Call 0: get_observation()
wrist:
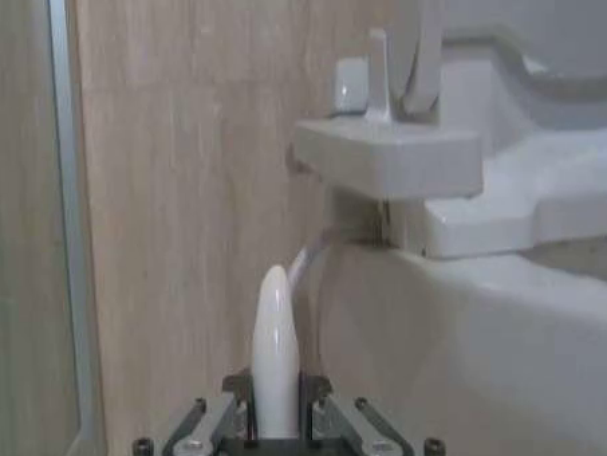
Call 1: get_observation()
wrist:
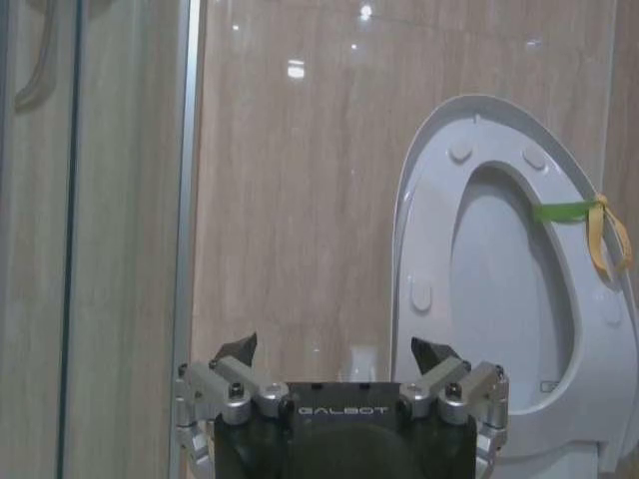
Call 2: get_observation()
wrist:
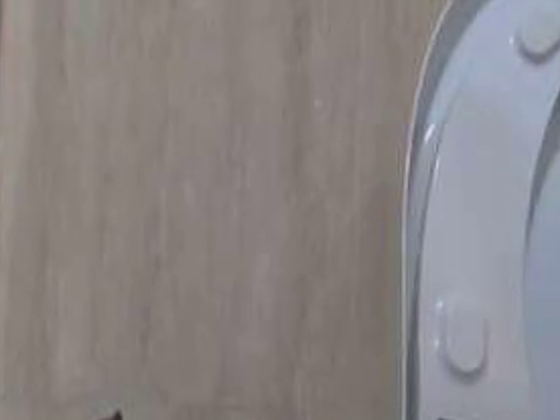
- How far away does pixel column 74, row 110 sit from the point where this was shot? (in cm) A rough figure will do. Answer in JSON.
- {"estimate_cm": 78}
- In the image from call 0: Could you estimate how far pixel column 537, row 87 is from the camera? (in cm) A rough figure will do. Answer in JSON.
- {"estimate_cm": 43}
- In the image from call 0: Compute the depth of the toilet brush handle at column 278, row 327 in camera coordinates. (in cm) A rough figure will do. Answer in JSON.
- {"estimate_cm": 19}
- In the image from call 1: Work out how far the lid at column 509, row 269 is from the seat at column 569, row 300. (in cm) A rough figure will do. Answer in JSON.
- {"estimate_cm": 10}
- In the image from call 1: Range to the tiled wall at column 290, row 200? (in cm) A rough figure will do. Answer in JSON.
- {"estimate_cm": 82}
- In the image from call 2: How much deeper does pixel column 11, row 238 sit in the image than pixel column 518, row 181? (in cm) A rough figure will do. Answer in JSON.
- {"estimate_cm": 24}
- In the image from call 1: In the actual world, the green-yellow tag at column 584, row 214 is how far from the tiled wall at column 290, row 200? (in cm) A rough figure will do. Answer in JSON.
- {"estimate_cm": 59}
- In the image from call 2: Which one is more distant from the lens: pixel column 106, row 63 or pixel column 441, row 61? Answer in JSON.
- {"estimate": "pixel column 106, row 63"}
